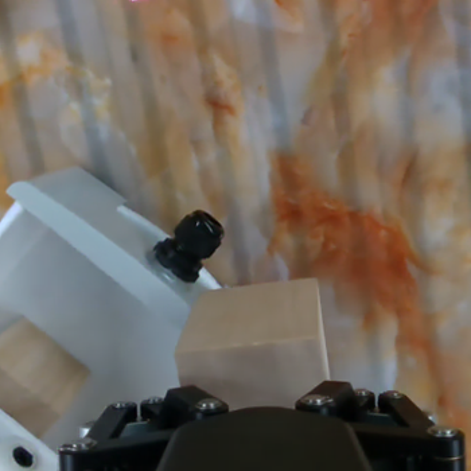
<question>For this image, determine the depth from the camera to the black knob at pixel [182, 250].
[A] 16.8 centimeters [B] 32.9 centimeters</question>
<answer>B</answer>
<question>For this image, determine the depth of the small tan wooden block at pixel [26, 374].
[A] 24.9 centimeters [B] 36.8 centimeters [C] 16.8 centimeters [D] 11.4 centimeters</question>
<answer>B</answer>
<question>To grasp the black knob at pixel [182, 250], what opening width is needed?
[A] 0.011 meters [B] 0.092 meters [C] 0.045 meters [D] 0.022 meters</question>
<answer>D</answer>
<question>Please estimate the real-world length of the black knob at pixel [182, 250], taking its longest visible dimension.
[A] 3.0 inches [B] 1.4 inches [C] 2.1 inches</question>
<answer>B</answer>
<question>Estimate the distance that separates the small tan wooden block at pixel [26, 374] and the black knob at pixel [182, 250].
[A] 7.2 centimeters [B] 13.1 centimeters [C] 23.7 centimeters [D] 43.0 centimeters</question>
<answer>B</answer>
